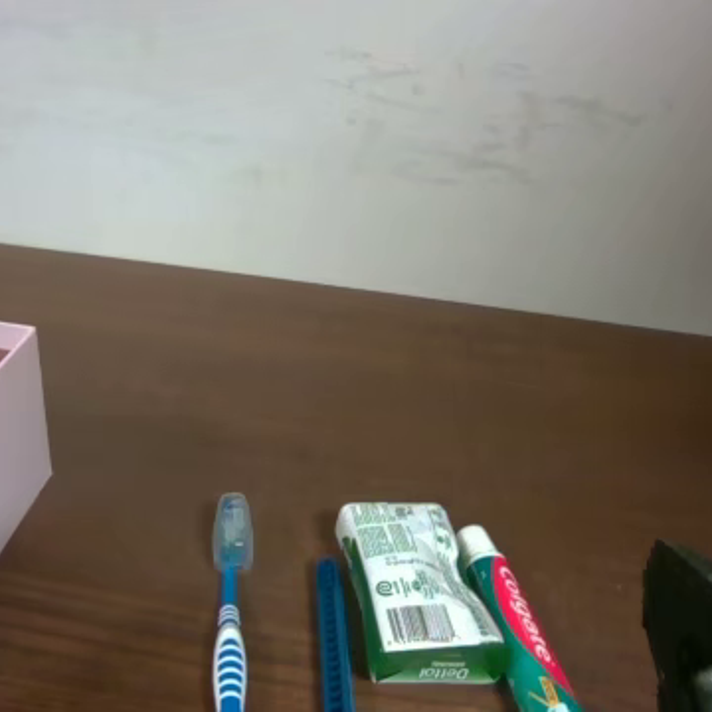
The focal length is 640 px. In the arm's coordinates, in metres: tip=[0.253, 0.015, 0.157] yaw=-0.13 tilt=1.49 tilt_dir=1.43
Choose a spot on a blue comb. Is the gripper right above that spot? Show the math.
Blue comb: pixel (335, 633)
Spot straight below the gripper: below the picture
Gap right in the picture ≈ 0.036 m
Gap up in the picture ≈ 0.115 m
Picture right, in the arm's axes = (cos(yaw), sin(yaw)) = (cos(-0.13), sin(-0.13)) = (0.992, -0.130)
Picture up, in the arm's axes = (-sin(yaw), cos(yaw)) = (0.130, 0.992)
Move = gap right × picture right + gap up × picture up = 0.036 × (0.992, -0.130) + 0.115 × (0.130, 0.992) = (0.051, 0.109) m
Goal = tip + move = (0.253, 0.015) + (0.051, 0.109) = (0.304, 0.124) m
Length of the move = √(0.051² + 0.109²) = 0.120 m
Lined up (within 0.02 m)? 0.120 ≥ 0.02, so no
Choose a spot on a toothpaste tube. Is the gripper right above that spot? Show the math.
Toothpaste tube: pixel (536, 675)
Spot straight below the gripper: below the picture
Gap right in the picture ≈ 0.115 m
Gap up in the picture ≈ 0.095 m
Picture right, in the arm's axes = (cos(yaw), sin(yaw)) = (cos(-0.13), sin(-0.13)) = (0.992, -0.130)
Picture up, in the arm's axes = (-sin(yaw), cos(yaw)) = (0.130, 0.992)
Move = gap right × picture right + gap up × picture up = 0.115 × (0.992, -0.130) + 0.095 × (0.130, 0.992) = (0.126, 0.079) m
Goal = tip + move = (0.253, 0.015) + (0.126, 0.079) = (0.379, 0.094) m
Length of the move = √(0.126² + 0.079²) = 0.149 m
Lined up (within 0.02 m)? 0.149 ≥ 0.02, so no
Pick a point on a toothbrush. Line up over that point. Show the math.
Toothbrush: pixel (234, 527)
Spot straight below the gripper: below the picture
Gap right in the picture ≈ -0.012 m
Gap up in the picture ≈ 0.161 m
Picture right, in the arm's axes = (cos(yaw), sin(yaw)) = (cos(-0.13), sin(-0.13)) = (0.992, -0.130)
Picture up, in the arm's axes = (-sin(yaw), cos(yaw)) = (0.130, 0.992)
Move = gap right × picture right + gap up × picture up = -0.012 × (0.992, -0.130) + 0.161 × (0.130, 0.992) = (0.009, 0.161) m
Goal = tip + move = (0.253, 0.015) + (0.009, 0.161) = (0.262, 0.176) m
Length of the move = √(0.009² + 0.161²) = 0.161 m
Lined up to begin with (within 0.02 m)? 0.161 ≥ 0.02, so no
